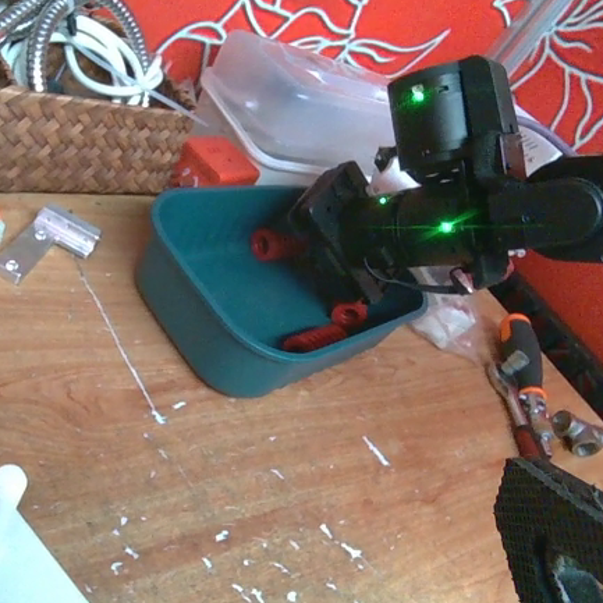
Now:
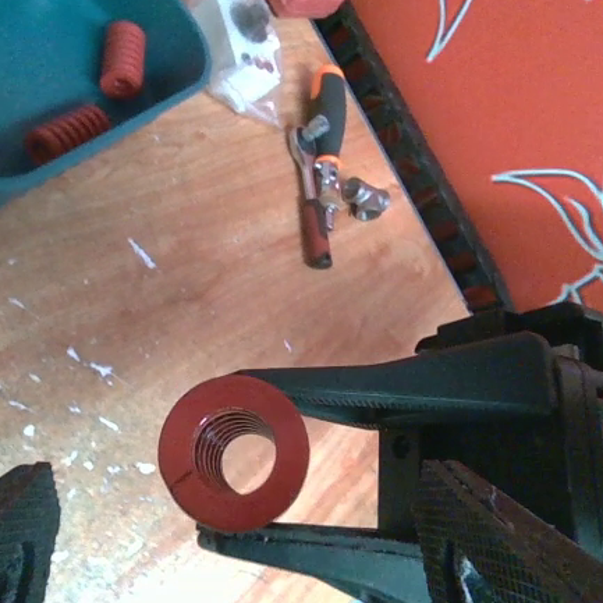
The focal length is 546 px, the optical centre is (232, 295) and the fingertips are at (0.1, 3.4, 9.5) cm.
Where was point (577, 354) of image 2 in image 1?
out of view
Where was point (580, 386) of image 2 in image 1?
out of view
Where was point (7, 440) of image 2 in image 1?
[273, 600]
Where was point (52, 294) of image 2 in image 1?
[304, 472]
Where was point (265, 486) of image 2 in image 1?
out of view
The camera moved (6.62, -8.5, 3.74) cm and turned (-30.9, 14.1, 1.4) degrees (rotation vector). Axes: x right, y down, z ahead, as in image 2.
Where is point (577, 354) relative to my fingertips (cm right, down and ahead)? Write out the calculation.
In image 1: out of view, so can't triangulate
Depth ~ 14.9 cm
Right of the camera ~ 9.6 cm
Down from the camera ~ 1.6 cm
Offset = (right, down, depth) - fingertips = (9.6, 1.6, 14.9) - (0.1, 3.4, 9.5) = (9.5, -1.8, 5.4) cm
Between the fingers? no
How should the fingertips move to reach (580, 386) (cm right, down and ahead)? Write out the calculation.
In image 1: out of view, so can't triangulate
Depth ~ 13.6 cm
Right of the camera = (x - centre x) * depth / focal length = (580 - 232) * 13.6 / 546 = 8.7 cm
Down from the camera = (y - centre y) * depth / focal length = (386 - 295) * 13.6 / 546 = 2.3 cm
Offset = (right, down, depth) - fingertips = (8.7, 2.3, 13.6) - (0.1, 3.4, 9.5) = (8.6, -1.1, 4.1) cm
Between the fingers? no
